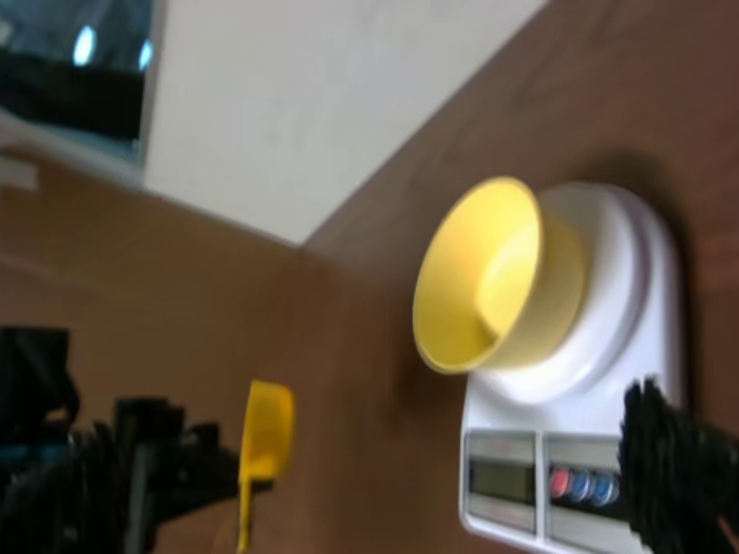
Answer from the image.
For someone behind the camera facing the same way, is the scale at (541,420) on their right-hand side?
yes

To get the scale at (541,420) out of the picture by the longest sideways route, do I slide it left or right?
left

